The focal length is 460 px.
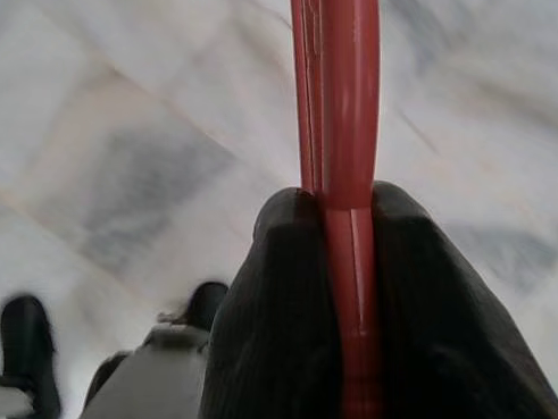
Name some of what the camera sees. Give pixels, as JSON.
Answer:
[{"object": "red plastic hanger", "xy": [334, 64]}]

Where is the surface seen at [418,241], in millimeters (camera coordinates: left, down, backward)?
(-21, 5, -70)

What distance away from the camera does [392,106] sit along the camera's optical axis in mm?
668

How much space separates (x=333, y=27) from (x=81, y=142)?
2.155 feet

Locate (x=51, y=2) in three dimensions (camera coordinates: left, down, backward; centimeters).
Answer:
(33.9, -30.8, -65.4)

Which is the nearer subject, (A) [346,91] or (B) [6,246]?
(A) [346,91]

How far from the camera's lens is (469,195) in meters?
0.674

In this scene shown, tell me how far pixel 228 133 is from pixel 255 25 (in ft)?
0.542

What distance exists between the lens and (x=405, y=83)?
2.195 ft

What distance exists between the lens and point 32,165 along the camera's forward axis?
65.0 centimetres

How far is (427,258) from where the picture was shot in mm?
68

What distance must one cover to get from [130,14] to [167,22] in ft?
0.188

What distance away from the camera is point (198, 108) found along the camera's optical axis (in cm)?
65.8

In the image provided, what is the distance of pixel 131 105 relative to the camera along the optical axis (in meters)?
0.655

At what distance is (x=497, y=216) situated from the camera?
0.677 meters

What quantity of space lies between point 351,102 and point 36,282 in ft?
2.270

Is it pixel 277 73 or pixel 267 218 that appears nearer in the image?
pixel 267 218

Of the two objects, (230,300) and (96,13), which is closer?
(230,300)
